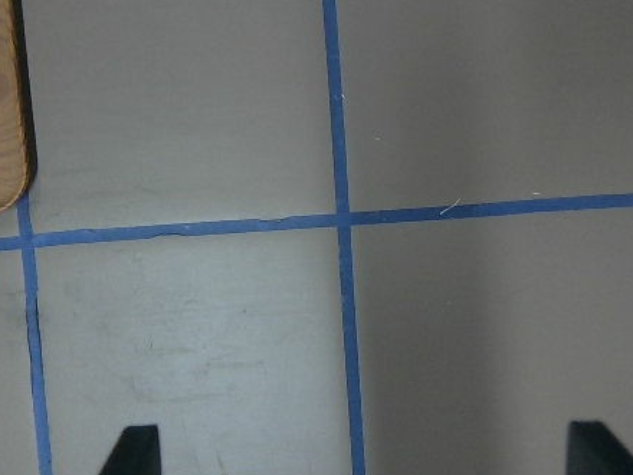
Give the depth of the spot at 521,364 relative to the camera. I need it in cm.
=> It's about 51.4cm away.
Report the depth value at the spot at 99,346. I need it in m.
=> Close to 0.515m.
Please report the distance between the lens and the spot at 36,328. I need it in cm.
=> Roughly 51.5cm from the viewpoint.
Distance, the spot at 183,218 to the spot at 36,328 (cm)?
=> ~14.3cm
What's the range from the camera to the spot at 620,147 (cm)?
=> 49.5cm from the camera.
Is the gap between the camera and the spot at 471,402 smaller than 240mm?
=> Nope.
